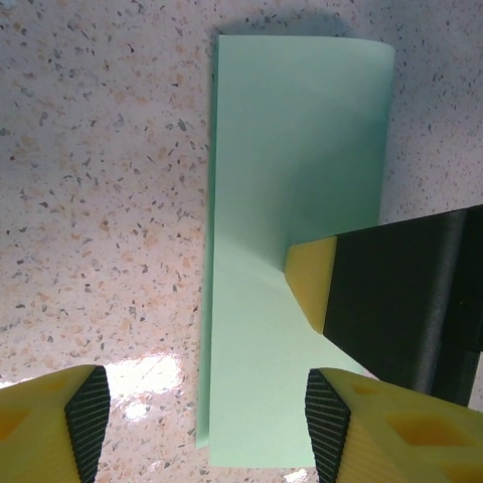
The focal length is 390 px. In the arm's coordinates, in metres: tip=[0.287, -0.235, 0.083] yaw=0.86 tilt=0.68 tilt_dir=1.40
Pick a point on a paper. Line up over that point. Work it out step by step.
Paper: pixel (304, 101)
Where the gripper would land: (101, 305)
Offset right in the image ≈ 0.096 m
Offset up in the image ≈ 0.086 m
Image right, in the arm's axes = (cos(yaw), sin(yaw)) = (cos(0.86), sin(0.86)) = (0.652, 0.758)
Image up, in the arm's axes = (-sin(yaw), cos(yaw)) = (-0.758, 0.652)
Move = offset right * image right + offset up * image up = 0.096 * (0.652, 0.758) + 0.086 * (-0.758, 0.652) = (-0.003, 0.129) m
Target = tip + move = (0.287, -0.235) + (-0.003, 0.129) = (0.284, -0.106) m
Distance to move = sqrt((-0.003)^2 + 0.129^2) = 0.129 m
Lined up already (within 0.02 m)? 0.129 >= 0.02, so no
